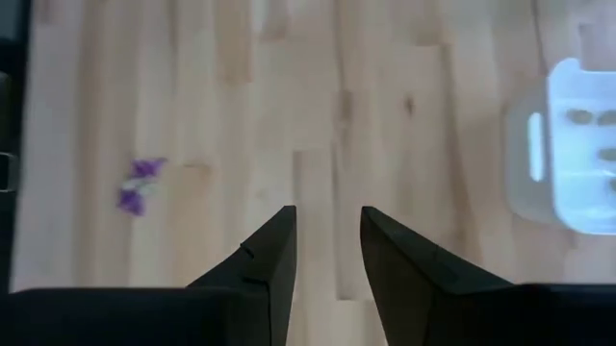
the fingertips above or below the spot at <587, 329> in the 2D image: above
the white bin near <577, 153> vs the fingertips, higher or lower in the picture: higher
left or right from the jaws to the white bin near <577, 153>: right
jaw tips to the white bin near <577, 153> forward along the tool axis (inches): 8
